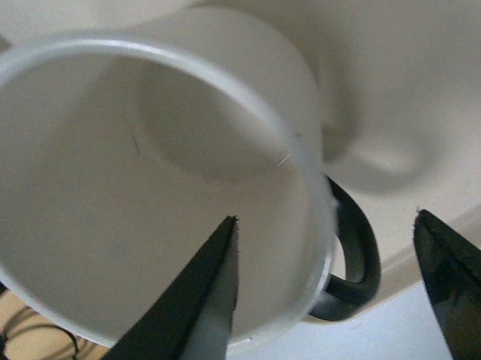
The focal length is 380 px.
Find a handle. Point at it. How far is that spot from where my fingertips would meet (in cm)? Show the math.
Where the fingertips would meet: pixel (308, 221), depth ≈ 10.0 cm
Handle: pixel (356, 258), depth ≈ 12.4 cm
Ahead = object depth - fingertip depth = 12.4 - 10.0 = 2.4 cm
Right of the fingertips ≈ 1.8 cm
Down from the fingertips ≈ 1.8 cm
Total distance = √(ahead² + right² + down²) = √(2.4² + 1.8² + 1.8²) = 3.5 cm
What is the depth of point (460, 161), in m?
0.168
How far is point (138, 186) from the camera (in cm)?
15.7
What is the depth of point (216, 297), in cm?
7.9
